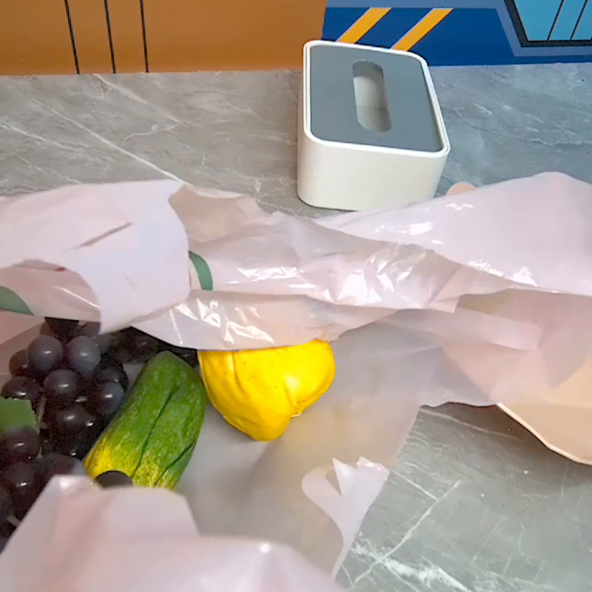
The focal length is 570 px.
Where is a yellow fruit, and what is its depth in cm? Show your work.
Position in the image: (263, 385)
Edge pixels: (209, 397), (329, 386)
Apparent span = √((329 - 209)² + (397 - 386)²) = 121 px
True span ≈ 6.1 cm
Depth = focal length × true span / apparent span = 570 × 6.1 / 121 = 28.7 cm
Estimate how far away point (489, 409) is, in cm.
39.0
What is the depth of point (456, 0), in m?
0.692
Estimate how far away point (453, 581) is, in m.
0.316
